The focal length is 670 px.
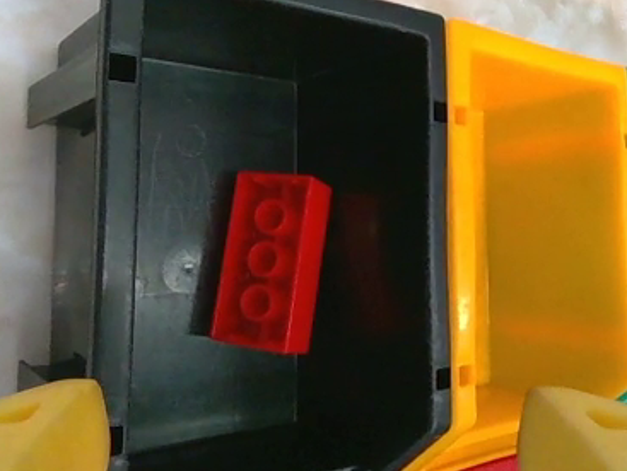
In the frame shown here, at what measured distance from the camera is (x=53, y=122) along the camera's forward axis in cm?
21.3

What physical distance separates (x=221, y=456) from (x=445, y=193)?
0.394 ft

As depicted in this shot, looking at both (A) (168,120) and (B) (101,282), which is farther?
(A) (168,120)

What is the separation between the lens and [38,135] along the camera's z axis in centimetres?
22.5

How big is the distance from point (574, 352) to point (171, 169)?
20.2cm

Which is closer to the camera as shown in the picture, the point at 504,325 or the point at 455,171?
the point at 455,171

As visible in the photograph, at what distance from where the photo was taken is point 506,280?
34.7 centimetres

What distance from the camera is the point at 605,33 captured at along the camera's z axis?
0.432m

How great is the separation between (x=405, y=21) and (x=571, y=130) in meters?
0.133

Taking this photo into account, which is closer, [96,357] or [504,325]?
[96,357]

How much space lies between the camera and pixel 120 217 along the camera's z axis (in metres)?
0.162

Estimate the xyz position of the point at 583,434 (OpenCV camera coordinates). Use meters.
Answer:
(0.030, 0.022, 0.077)

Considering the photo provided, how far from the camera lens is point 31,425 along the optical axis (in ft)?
0.257

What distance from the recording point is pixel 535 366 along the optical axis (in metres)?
0.335

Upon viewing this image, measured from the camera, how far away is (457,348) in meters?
0.229

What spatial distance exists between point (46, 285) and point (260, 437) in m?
0.098

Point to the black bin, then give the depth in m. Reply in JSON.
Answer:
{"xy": [115, 99], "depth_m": 0.161}

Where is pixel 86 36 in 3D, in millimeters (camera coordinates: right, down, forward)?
(-65, -57, 187)
